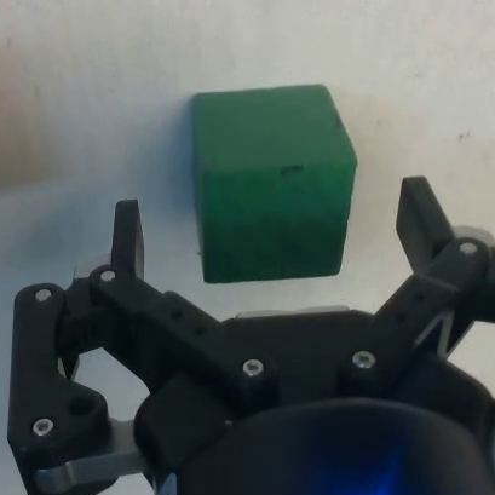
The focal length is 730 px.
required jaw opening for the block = 5.0 cm
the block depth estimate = 23.3 cm
